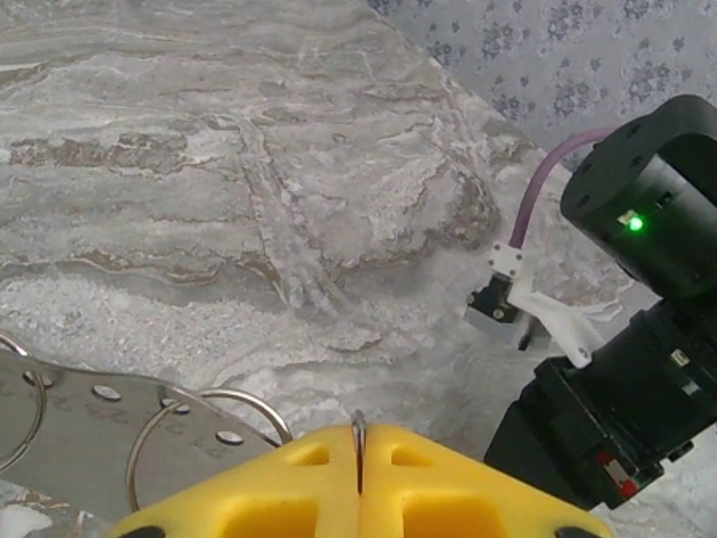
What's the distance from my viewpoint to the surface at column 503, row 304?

337 millimetres

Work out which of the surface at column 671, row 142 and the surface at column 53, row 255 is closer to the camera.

The surface at column 671, row 142

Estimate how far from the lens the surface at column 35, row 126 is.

417 millimetres

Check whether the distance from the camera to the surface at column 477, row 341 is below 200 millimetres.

No

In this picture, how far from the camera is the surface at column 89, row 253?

370 millimetres

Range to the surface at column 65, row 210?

383 millimetres

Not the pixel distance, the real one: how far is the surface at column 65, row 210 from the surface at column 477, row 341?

288 millimetres

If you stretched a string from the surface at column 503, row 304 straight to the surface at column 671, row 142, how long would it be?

127 millimetres

